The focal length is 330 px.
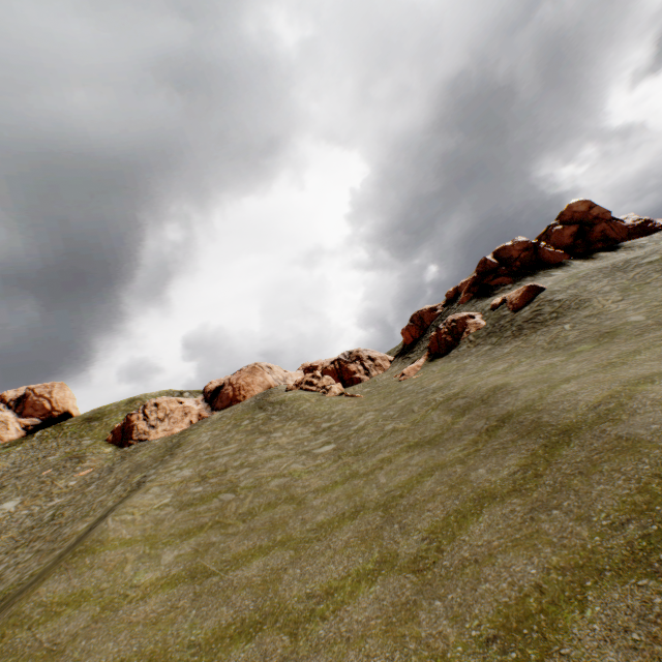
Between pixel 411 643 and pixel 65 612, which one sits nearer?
pixel 411 643

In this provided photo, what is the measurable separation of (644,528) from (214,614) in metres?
9.78

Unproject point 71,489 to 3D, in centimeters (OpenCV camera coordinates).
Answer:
(-2532, 1551, 3234)

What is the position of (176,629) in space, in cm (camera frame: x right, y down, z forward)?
(-404, 779, 864)

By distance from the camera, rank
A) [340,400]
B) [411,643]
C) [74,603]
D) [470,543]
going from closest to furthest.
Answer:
1. [411,643]
2. [470,543]
3. [74,603]
4. [340,400]

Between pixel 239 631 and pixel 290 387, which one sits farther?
pixel 290 387

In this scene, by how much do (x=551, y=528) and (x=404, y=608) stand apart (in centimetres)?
334

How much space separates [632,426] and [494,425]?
4677 millimetres

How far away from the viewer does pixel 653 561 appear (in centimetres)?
496

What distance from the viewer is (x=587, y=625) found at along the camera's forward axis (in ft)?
15.5

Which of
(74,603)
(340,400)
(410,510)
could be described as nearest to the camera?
(410,510)

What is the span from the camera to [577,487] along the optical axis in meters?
7.03

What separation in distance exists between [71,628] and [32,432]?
7089 cm

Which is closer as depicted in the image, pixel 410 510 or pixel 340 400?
pixel 410 510

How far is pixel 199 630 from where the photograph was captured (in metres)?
8.32

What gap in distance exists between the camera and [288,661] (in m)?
6.56

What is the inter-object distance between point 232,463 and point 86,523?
959cm

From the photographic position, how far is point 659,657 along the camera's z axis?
3998 millimetres

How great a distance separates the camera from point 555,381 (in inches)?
510

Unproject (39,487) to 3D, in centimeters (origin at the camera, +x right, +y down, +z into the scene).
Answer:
(-2988, 1608, 3397)

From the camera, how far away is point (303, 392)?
3603 cm

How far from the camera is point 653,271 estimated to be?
2070 cm

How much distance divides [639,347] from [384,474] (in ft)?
36.7
